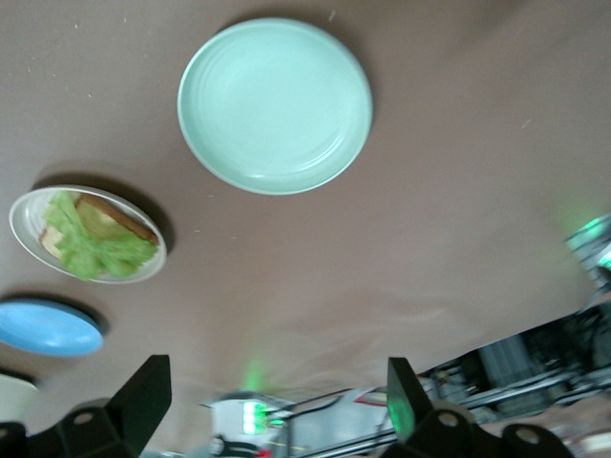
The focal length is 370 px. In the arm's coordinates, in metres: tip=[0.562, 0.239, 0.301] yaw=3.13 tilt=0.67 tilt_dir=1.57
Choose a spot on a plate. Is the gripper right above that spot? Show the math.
Plate: pixel (274, 95)
Going straight down, the gripper lands at: (289, 80)
Offset right in the image: about -0.017 m
Offset up in the image: about -0.016 m
Image right, in the arm's axes = (cos(yaw), sin(yaw)) = (cos(3.13), sin(3.13)) = (-1.000, 0.012)
Image up, in the arm's axes = (-sin(yaw), cos(yaw)) = (-0.012, -1.000)
Move = offset right * image right + offset up * image up = -0.017 * (-1.000, 0.012) + (-0.016) * (-0.012, -1.000) = (0.017, 0.016) m
New position = tip + move = (0.562, 0.239) + (0.017, 0.016) = (0.579, 0.255) m
Distance to move = sqrt(0.017^2 + 0.016^2) = 0.023 m
Lined up (within 0.02 m)? 0.023 >= 0.02, so no
